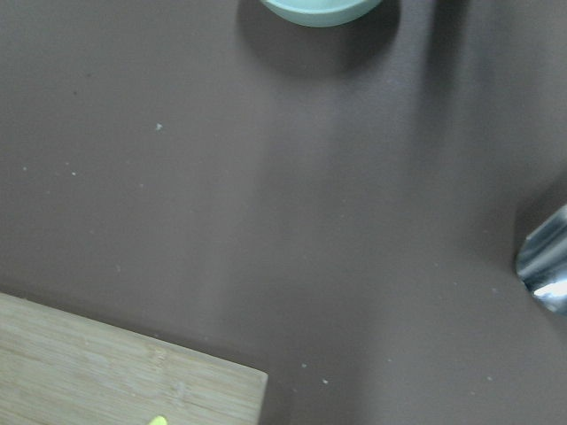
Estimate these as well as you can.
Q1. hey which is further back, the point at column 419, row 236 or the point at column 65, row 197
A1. point at column 65, row 197

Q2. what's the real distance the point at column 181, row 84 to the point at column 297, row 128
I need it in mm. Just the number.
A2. 111

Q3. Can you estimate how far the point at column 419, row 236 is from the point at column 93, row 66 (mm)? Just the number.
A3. 320

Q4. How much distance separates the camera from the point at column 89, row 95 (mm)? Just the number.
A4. 369

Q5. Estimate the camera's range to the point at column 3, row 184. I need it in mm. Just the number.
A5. 377

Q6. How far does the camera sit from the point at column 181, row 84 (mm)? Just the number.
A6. 355

